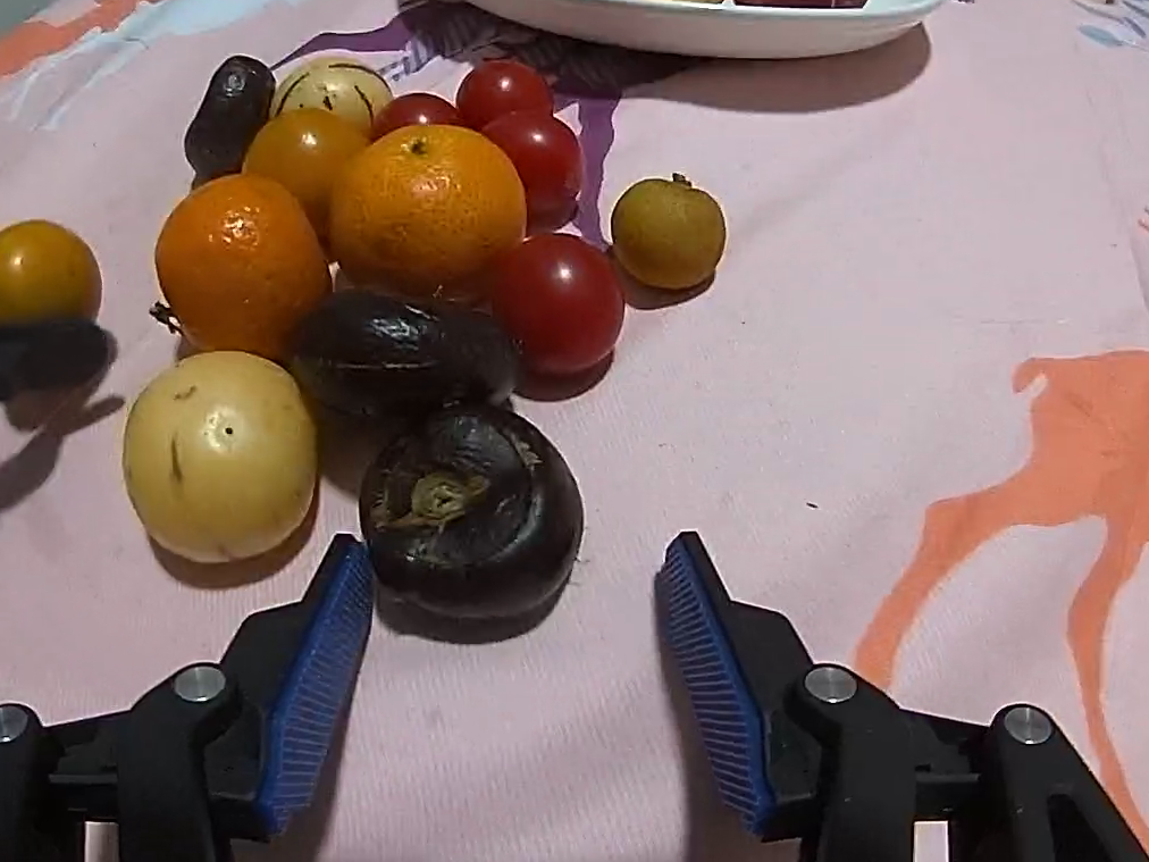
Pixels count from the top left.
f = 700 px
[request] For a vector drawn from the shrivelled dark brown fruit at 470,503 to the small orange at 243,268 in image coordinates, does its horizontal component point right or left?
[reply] Left.
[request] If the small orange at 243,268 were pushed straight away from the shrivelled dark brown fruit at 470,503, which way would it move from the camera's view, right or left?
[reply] Left.
